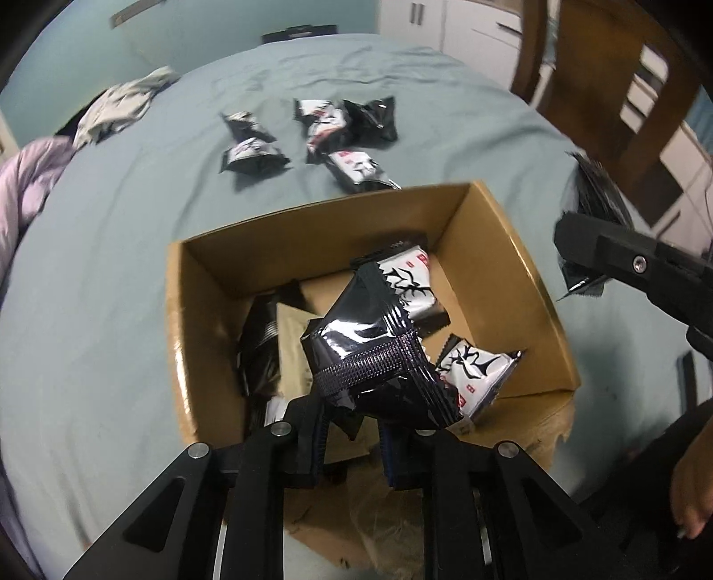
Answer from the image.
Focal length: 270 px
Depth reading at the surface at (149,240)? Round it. It's about 21 centimeters away.
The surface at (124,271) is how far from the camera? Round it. Close to 19 centimeters.
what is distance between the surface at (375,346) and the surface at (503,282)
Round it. Straight line: 11 centimeters.
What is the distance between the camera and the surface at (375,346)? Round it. Roughly 7 centimeters from the viewpoint.
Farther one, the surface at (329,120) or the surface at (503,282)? The surface at (329,120) is deeper.
